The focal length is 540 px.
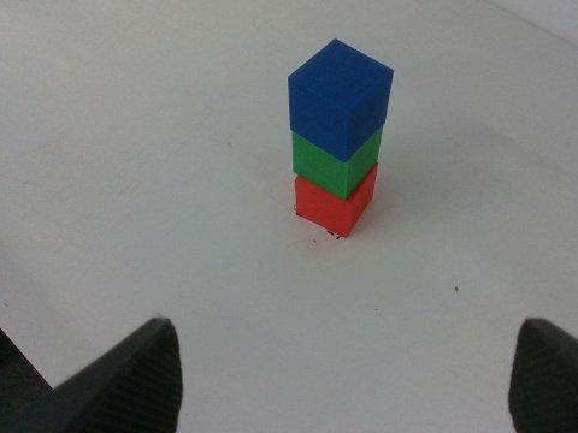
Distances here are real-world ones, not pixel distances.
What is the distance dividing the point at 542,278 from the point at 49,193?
16.93 inches

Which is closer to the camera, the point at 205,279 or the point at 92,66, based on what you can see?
the point at 205,279

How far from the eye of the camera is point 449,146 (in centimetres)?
51.3

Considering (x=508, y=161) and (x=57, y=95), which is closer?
(x=508, y=161)

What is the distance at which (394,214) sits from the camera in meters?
0.474

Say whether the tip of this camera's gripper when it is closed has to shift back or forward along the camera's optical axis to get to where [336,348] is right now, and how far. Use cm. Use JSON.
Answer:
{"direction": "forward", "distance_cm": 29.5}

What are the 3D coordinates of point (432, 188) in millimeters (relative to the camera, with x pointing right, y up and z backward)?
(130, 26, -488)

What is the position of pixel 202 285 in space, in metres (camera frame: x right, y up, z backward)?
(-0.069, -0.056, -0.445)

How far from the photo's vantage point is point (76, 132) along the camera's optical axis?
53.4 centimetres

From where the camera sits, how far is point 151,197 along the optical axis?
0.491m

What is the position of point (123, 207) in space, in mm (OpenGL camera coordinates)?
(-145, 8, -487)

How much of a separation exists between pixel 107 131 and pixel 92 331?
201 millimetres

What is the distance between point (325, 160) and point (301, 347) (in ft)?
0.469

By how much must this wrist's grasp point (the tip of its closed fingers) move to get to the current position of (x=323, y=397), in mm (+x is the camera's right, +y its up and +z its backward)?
(12, -100, -276)

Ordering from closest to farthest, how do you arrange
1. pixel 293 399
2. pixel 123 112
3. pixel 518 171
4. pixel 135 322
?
pixel 293 399 < pixel 135 322 < pixel 518 171 < pixel 123 112

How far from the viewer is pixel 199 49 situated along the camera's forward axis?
0.588 meters

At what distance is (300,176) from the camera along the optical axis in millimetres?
432

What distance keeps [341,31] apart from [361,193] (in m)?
0.243

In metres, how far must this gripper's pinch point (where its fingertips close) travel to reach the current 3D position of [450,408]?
0.306

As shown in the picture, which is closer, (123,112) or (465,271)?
(465,271)

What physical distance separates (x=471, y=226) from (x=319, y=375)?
0.606ft

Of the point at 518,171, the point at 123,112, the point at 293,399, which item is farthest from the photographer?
the point at 123,112

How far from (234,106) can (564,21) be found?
0.359 meters

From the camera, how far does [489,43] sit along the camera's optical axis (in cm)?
58.5

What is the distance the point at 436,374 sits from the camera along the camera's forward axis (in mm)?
400

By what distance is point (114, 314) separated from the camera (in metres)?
0.434

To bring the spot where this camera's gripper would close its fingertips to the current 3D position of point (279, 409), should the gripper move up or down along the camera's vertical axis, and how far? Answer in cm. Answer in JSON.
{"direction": "down", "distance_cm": 10.7}
